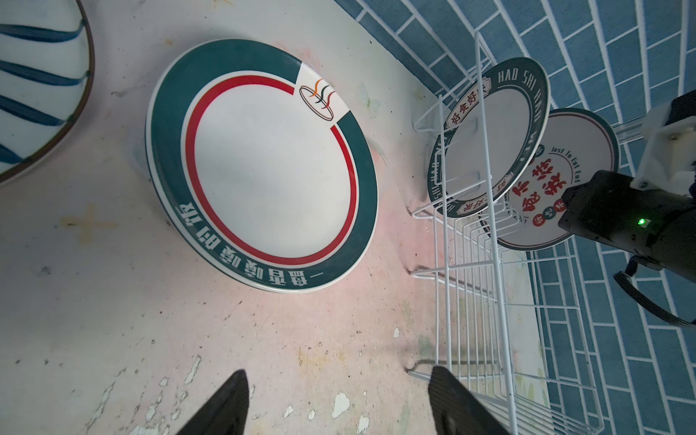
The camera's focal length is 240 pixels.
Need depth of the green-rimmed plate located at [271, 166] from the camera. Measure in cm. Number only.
22.2
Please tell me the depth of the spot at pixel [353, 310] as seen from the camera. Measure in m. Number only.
0.259
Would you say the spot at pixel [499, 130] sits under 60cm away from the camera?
Yes
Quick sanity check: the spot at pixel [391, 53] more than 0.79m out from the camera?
No
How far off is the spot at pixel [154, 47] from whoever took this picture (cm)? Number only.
18.5
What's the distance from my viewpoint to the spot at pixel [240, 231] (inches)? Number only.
7.4
